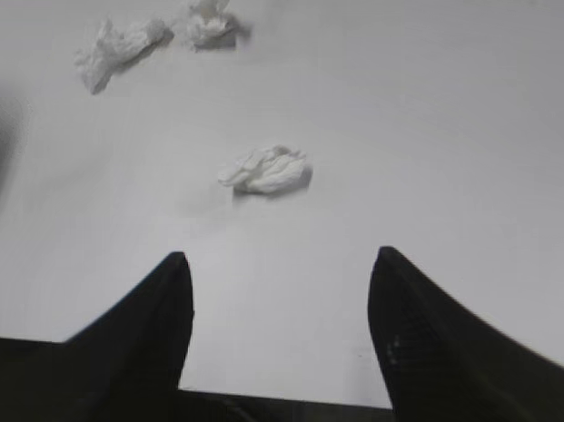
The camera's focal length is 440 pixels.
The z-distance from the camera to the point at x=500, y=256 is 0.304 meters.
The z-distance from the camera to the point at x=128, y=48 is 0.376 meters.
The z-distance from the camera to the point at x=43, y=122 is 0.366 meters.
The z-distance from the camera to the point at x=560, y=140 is 0.327 meters.
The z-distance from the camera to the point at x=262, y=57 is 0.368 meters.
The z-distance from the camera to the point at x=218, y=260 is 0.316 meters.
